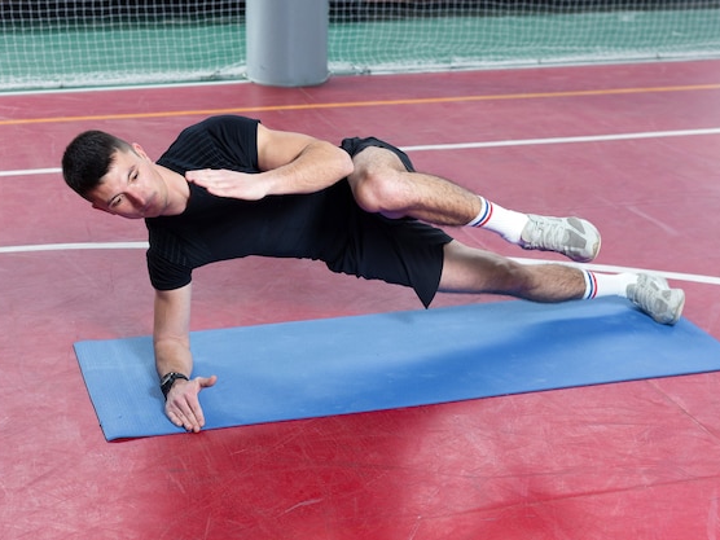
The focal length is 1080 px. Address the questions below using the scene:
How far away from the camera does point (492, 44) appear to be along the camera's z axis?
11248 mm

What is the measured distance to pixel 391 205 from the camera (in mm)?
4062

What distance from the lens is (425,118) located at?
8418mm

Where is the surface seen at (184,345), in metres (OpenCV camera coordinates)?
(-0.70, 0.30, 4.33)

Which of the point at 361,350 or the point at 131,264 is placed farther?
the point at 131,264

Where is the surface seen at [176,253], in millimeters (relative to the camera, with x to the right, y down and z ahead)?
(-706, -65, 4158)

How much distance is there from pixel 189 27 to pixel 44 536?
9261 millimetres

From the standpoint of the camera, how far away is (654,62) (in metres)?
10.4

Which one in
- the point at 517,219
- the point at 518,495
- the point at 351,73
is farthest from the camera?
the point at 351,73

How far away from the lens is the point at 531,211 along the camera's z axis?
21.0 feet

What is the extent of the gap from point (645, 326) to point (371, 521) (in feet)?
6.40

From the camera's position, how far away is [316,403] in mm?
4224

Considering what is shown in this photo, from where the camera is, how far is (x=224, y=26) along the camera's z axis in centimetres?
1200

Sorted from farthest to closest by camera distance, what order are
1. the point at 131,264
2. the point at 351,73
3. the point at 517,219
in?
the point at 351,73 → the point at 131,264 → the point at 517,219

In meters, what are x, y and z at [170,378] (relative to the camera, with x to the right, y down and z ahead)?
(-0.73, 0.42, 4.13)

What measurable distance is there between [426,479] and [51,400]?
1.56m

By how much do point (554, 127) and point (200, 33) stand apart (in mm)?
4994

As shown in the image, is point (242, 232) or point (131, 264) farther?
point (131, 264)

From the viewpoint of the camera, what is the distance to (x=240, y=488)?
369cm

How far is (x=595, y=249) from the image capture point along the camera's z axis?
4.45 meters

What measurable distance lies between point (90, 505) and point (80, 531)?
5.8 inches

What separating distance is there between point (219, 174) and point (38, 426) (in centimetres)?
122

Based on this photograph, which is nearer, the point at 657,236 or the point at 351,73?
the point at 657,236
